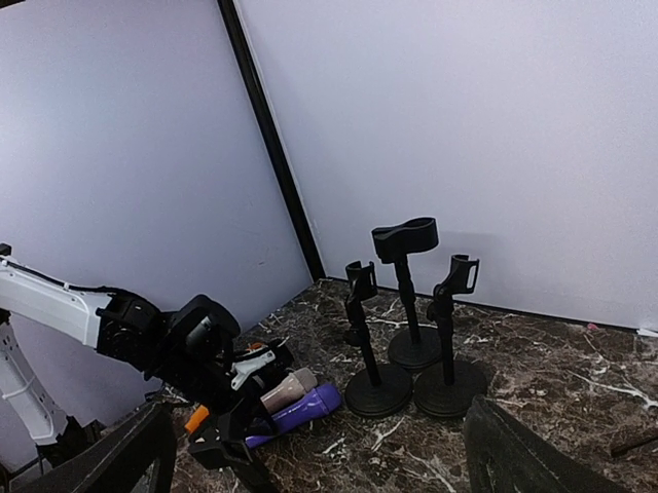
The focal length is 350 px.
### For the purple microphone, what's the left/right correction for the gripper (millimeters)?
right 4

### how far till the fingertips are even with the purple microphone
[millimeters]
290

